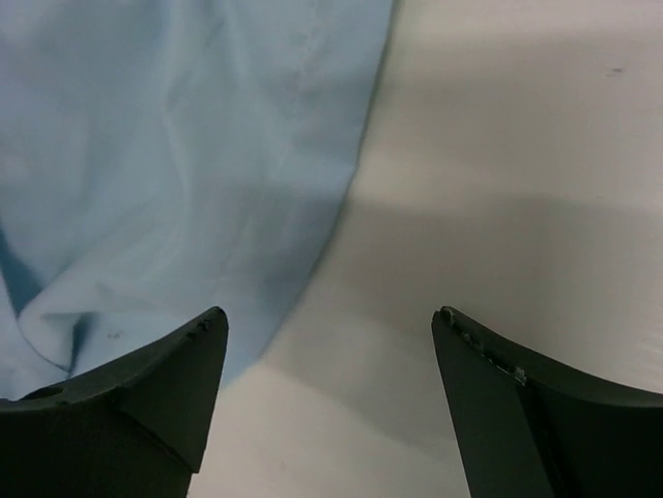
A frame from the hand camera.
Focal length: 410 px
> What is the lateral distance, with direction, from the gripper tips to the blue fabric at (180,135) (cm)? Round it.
left: 7 cm
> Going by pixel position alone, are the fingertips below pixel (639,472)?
no
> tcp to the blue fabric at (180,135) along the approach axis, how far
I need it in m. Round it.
0.09 m
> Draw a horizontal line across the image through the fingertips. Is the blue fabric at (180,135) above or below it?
above
